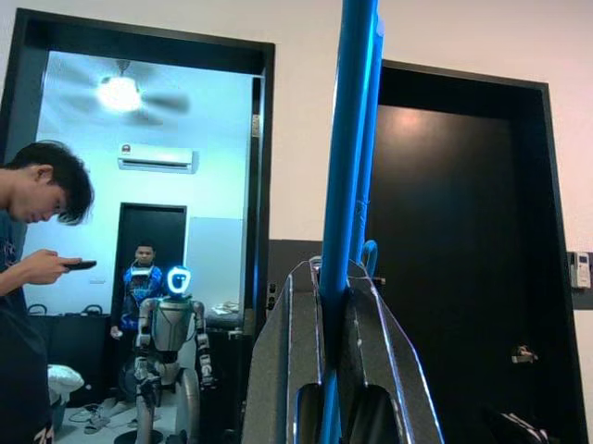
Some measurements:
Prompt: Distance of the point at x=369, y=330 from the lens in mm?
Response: 74 millimeters

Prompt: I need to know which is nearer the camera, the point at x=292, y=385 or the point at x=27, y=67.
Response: The point at x=292, y=385

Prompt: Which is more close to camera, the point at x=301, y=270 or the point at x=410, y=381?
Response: The point at x=410, y=381

